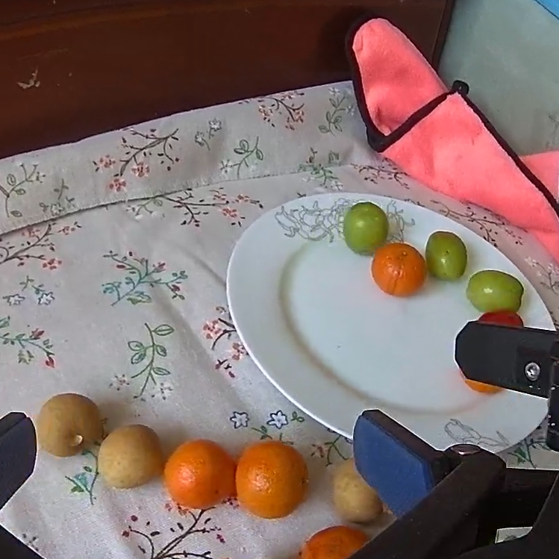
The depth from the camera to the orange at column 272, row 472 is 21 centimeters.
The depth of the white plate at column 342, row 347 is 29 centimeters.
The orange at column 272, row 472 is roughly 3 centimeters across.
